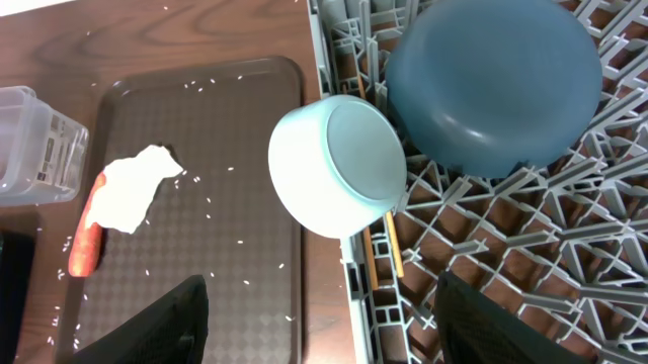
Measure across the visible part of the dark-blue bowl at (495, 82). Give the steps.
Real size ≈ 18.4 cm
Edge pixels: (388, 88), (601, 88)
Size in pixels = 601 - 388 = 213 px
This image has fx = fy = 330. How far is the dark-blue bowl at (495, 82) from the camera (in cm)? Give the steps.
Depth = focal length · real size / size in pixels = 330 · 18.4 / 213 = 28.5 cm
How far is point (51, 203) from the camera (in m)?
0.456
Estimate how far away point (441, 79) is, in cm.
28.7
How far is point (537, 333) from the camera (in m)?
0.064
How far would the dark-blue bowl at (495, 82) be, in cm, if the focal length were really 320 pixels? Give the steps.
Depth = focal length · real size / size in pixels = 320 · 18.4 / 213 = 27.6 cm
